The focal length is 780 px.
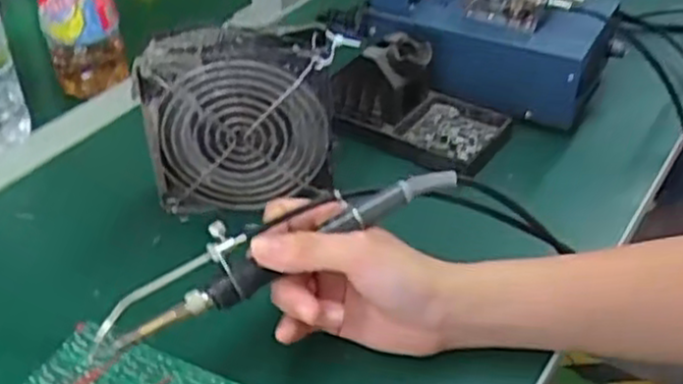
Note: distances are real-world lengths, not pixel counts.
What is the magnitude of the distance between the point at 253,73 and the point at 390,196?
12.4 cm

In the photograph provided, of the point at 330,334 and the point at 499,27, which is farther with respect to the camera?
the point at 499,27

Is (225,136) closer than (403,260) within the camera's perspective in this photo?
No

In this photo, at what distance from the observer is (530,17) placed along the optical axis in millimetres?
605

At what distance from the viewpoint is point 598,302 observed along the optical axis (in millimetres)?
418

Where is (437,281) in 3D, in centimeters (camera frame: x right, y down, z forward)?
(5.1, 4.8, 41.5)

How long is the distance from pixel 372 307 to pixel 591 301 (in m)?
0.117

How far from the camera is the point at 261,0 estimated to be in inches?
34.01

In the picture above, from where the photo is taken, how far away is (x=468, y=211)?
1.469ft

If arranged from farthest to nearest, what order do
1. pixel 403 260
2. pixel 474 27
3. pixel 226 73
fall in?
pixel 474 27, pixel 226 73, pixel 403 260

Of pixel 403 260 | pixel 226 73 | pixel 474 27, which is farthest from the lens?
pixel 474 27

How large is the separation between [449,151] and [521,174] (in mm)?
56

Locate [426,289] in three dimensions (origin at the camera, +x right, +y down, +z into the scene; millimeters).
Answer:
(44, 51, 410)

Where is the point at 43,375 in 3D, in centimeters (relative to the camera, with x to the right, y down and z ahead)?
(-16.0, 9.8, 42.1)

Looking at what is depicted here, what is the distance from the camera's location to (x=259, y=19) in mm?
896

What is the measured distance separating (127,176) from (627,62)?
412 mm

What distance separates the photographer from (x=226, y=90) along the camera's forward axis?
48.6cm

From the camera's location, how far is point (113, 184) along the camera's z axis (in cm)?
58.0

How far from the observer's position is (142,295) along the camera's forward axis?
403mm

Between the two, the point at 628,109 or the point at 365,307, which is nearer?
the point at 365,307

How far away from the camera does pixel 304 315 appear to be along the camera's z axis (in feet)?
1.335

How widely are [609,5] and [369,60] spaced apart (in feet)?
0.687

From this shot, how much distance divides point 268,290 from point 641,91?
385 millimetres
